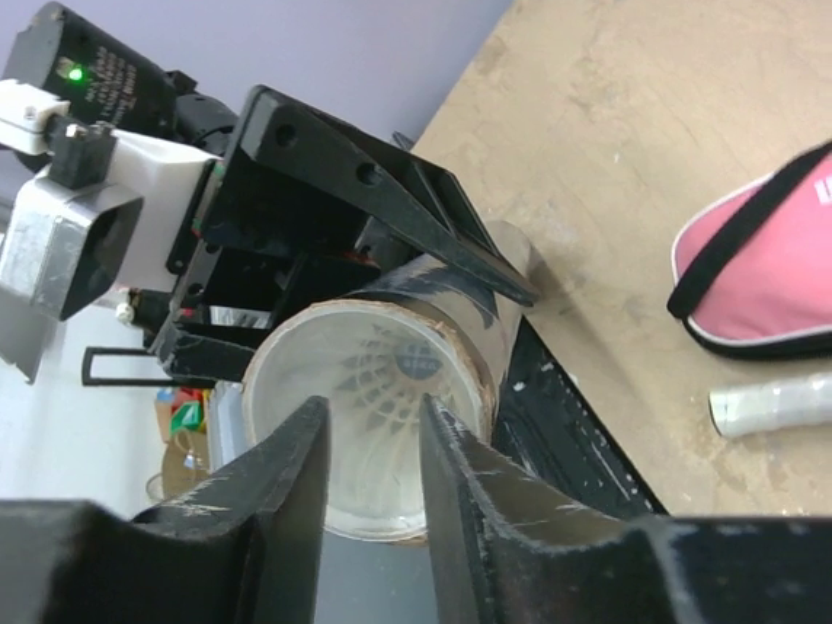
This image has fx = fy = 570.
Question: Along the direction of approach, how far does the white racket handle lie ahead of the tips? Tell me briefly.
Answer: 8.4 cm forward.

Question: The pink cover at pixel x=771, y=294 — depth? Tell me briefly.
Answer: About 31.8 cm.

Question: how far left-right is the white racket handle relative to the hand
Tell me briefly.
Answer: From here, 22.3 cm to the right.

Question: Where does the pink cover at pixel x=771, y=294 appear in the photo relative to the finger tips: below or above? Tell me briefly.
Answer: The pink cover at pixel x=771, y=294 appears above the finger tips in the photo.

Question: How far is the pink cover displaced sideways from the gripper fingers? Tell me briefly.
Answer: 22.3 cm to the right, approximately.

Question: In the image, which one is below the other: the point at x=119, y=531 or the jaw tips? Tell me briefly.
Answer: In the image, the point at x=119, y=531 is below the jaw tips.

